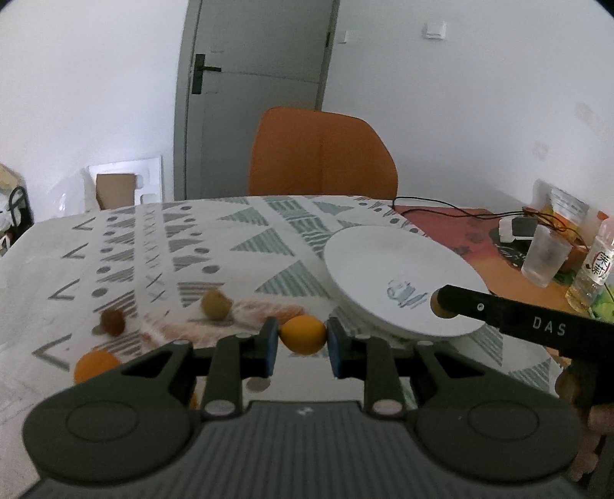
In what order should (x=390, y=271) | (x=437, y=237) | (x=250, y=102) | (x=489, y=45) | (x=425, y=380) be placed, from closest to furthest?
1. (x=425, y=380)
2. (x=390, y=271)
3. (x=437, y=237)
4. (x=489, y=45)
5. (x=250, y=102)

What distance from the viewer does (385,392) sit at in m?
0.066

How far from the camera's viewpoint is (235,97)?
1373mm

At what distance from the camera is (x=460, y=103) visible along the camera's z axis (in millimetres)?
791

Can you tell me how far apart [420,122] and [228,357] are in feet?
3.831

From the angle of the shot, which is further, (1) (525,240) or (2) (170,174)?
(2) (170,174)

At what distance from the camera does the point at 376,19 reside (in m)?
1.024

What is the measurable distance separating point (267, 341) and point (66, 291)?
26.7 centimetres

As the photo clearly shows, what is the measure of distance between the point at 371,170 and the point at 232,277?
655 mm

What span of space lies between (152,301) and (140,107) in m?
1.444

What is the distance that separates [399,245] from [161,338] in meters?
0.308

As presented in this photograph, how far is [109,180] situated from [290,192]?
118.3 cm

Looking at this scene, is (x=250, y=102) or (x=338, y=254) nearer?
(x=338, y=254)

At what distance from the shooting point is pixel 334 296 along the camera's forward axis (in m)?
0.295

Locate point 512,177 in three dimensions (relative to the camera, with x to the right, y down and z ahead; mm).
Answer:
(635, -241, 678)

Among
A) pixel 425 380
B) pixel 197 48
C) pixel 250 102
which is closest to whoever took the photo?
pixel 425 380

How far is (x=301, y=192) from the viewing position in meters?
0.758

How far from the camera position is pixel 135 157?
130.7cm

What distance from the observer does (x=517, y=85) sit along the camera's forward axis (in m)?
0.570

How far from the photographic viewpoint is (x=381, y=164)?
2.662 ft

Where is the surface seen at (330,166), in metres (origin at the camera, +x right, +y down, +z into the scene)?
(0.074, -0.262, 0.805)

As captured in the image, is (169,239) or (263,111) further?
(263,111)

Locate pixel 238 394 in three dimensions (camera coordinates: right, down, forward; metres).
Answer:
(-0.017, 0.035, 0.065)
